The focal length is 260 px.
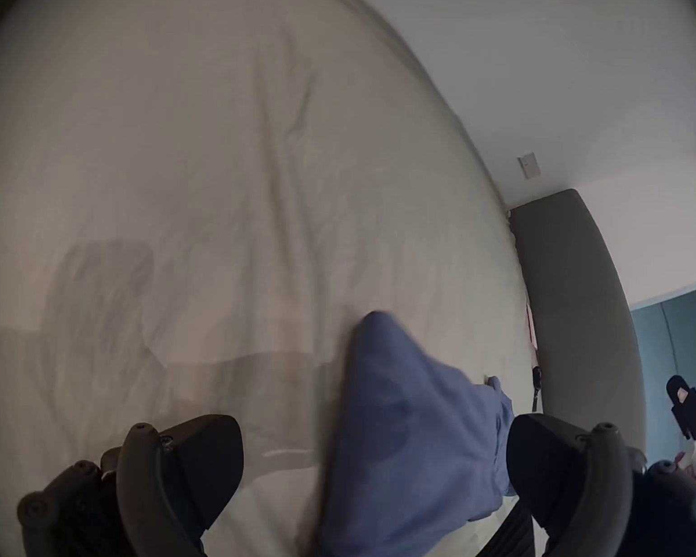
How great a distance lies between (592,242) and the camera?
2.971 ft

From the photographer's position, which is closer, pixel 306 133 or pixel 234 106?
pixel 234 106

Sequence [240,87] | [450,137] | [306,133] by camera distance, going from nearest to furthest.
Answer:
1. [240,87]
2. [306,133]
3. [450,137]

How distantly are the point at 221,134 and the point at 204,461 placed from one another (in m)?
0.156

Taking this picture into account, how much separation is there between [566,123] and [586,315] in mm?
1006

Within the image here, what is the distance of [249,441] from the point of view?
0.301 feet

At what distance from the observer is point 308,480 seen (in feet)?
0.334

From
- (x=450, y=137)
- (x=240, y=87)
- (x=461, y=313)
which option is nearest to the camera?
(x=240, y=87)

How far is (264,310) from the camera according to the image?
0.118 metres

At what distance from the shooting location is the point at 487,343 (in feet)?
1.156

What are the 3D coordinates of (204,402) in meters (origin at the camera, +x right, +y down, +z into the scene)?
(-0.059, 0.048, 0.085)

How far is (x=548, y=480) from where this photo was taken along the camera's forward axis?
0.141 ft

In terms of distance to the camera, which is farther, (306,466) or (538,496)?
(306,466)

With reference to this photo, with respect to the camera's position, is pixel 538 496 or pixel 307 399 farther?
pixel 307 399

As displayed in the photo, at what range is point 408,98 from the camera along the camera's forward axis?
46.1 centimetres

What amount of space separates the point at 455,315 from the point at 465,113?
4.030ft

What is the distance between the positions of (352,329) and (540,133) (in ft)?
4.987

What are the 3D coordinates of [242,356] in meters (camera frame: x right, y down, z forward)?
(-0.047, 0.033, 0.104)

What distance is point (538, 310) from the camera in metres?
1.016

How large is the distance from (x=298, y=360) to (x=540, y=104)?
4.923 feet

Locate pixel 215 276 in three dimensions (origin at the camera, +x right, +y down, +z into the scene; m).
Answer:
(-0.059, -0.002, 0.105)

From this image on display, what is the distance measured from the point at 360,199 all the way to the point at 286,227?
0.086 m

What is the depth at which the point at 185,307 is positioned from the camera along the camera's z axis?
9.2 centimetres
